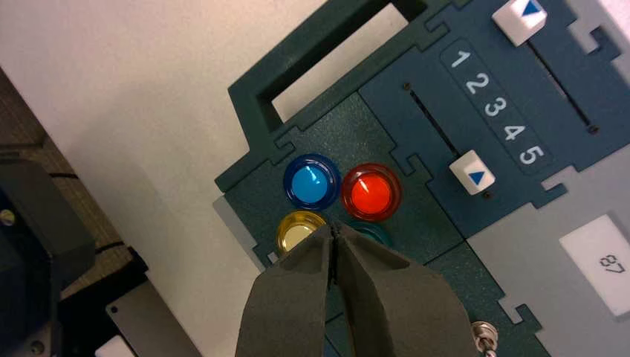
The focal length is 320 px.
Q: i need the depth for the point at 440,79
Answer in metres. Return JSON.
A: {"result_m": 0.162}
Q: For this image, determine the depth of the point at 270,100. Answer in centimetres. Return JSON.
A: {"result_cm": 19.9}
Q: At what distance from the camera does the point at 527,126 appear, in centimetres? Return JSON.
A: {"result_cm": 15.8}
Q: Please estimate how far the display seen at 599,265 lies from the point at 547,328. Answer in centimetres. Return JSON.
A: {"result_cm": 4.3}
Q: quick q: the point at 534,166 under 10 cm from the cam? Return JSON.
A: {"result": false}
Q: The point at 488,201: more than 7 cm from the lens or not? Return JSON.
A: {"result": true}
